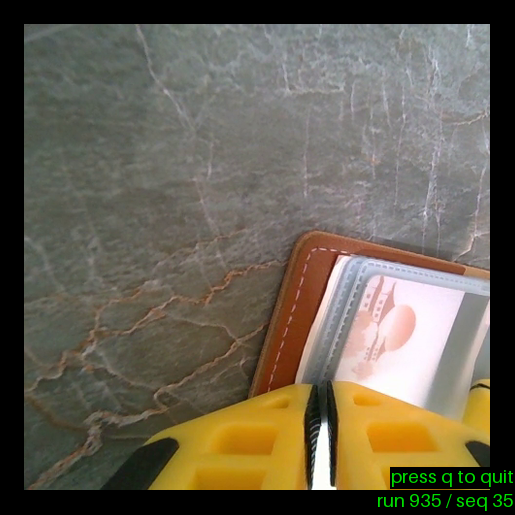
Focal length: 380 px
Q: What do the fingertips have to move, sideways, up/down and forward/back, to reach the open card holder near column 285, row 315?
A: Left 0.3 in, then up 1.0 in, then back 0.0 in.
